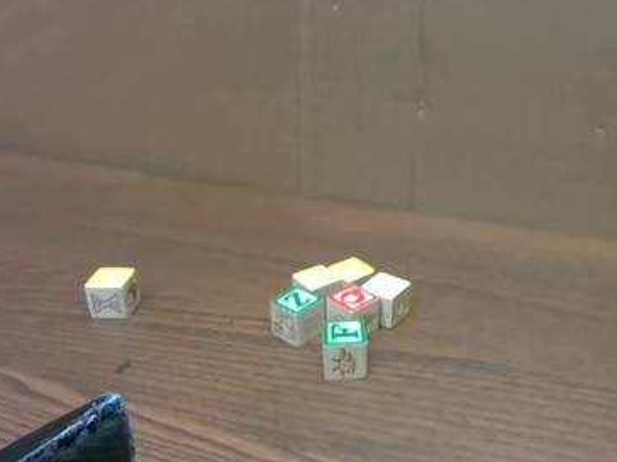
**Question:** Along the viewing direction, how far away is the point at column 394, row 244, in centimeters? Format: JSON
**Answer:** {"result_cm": 56.7}

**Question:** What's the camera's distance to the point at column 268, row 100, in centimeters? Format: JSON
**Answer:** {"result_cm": 67.1}

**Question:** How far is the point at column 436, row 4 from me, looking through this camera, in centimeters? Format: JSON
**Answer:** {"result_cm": 54.0}

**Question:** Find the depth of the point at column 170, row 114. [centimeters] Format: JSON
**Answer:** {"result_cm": 74.4}

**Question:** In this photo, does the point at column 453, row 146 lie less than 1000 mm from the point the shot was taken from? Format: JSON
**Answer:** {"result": true}

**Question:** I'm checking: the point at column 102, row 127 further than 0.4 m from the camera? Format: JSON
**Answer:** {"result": true}

